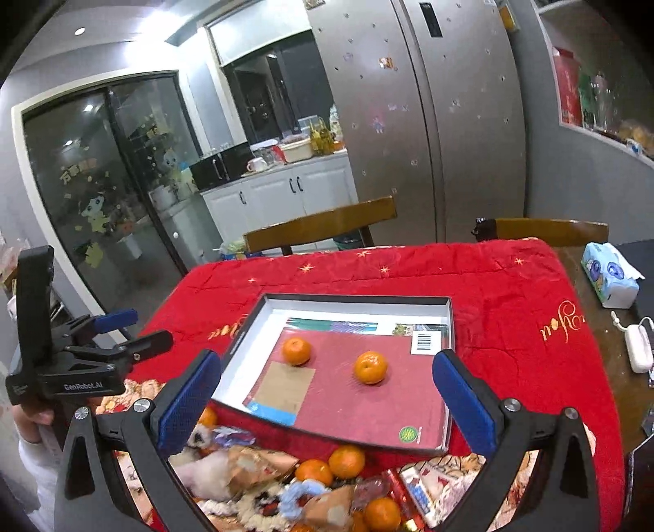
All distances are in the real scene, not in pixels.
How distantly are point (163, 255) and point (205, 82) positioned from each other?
1591 mm

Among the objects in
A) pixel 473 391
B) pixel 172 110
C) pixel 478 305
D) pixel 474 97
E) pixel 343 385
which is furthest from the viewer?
pixel 172 110

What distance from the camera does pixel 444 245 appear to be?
47.6 cm

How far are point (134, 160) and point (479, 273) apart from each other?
2106mm

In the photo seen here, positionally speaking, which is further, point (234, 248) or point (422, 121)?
point (234, 248)

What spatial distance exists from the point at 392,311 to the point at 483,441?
12.44 inches

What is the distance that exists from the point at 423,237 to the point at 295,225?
76.6cm

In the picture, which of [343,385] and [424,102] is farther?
[424,102]

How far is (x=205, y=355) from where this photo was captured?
0.095 m

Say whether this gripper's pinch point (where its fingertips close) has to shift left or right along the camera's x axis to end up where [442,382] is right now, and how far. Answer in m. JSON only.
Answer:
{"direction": "right", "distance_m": 0.049}

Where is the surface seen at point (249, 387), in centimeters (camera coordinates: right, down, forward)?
(-11.1, 15.9, 33.0)

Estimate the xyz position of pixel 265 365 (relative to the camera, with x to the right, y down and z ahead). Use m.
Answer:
(-0.093, 0.132, 0.359)

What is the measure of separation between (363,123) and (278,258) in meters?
0.799

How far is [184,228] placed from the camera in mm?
1927

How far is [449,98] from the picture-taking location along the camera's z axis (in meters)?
0.788

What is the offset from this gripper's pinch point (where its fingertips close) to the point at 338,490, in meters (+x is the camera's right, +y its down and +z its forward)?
(0.010, 0.146, 0.030)

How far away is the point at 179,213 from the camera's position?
185.5 cm

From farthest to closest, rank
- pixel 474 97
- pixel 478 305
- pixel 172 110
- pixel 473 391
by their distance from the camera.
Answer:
pixel 172 110, pixel 474 97, pixel 478 305, pixel 473 391

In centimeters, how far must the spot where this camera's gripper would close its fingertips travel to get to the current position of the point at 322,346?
24.1

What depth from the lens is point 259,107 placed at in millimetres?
1760

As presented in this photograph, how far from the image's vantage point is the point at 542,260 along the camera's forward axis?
0.355 metres

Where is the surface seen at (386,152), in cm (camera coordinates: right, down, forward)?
(27.9, -58.4, 104.2)

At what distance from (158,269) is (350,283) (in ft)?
5.919

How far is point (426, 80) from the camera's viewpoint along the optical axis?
77.0 centimetres

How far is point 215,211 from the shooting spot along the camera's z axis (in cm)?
197.5

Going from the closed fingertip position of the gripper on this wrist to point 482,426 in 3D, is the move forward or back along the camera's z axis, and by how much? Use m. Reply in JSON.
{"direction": "back", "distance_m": 0.069}
